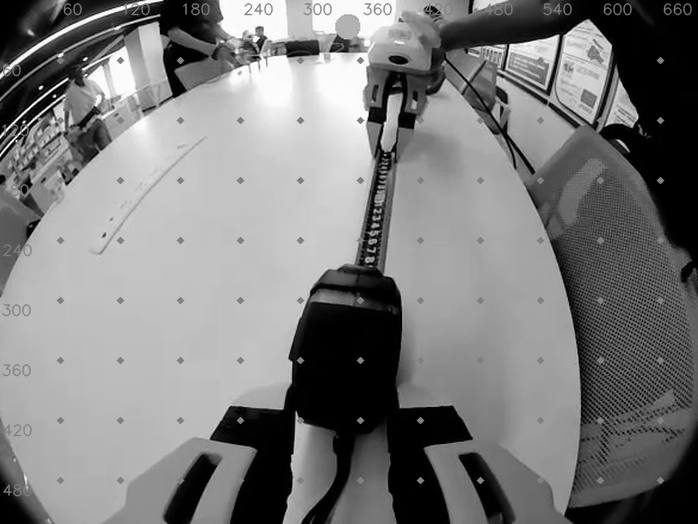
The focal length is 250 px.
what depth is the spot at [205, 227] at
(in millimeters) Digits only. 243
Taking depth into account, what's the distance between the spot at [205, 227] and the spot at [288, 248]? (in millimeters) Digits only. 106
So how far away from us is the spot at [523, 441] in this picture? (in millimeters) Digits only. 119
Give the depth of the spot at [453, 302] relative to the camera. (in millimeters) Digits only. 193
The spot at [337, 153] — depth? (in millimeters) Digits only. 333
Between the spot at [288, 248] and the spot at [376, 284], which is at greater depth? spot at [288, 248]
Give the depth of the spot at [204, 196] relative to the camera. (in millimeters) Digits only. 277
